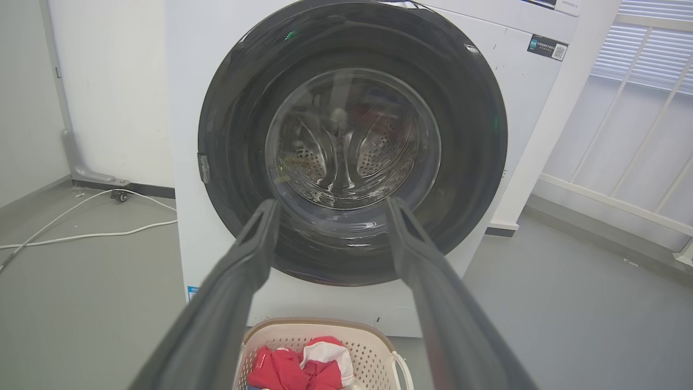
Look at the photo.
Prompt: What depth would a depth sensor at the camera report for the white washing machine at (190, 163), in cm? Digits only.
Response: 44.1

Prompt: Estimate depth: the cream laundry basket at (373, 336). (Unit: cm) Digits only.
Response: 54.4

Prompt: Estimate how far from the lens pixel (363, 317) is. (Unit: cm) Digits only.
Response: 63.8

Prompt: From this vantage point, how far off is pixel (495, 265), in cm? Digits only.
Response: 109.1

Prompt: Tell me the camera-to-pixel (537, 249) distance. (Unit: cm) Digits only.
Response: 124.8

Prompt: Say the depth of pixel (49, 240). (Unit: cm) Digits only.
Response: 79.0

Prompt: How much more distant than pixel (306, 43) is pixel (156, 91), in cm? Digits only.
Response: 53.9

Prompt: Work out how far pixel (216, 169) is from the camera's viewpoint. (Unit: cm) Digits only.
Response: 42.3

